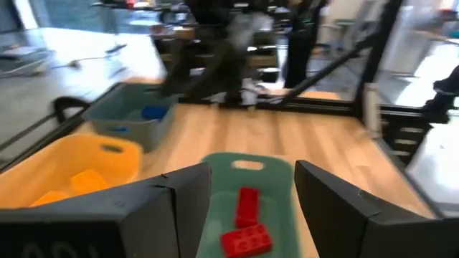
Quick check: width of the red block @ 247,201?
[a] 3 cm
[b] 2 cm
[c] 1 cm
a
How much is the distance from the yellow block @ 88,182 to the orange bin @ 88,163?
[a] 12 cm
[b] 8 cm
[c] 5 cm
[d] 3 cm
c
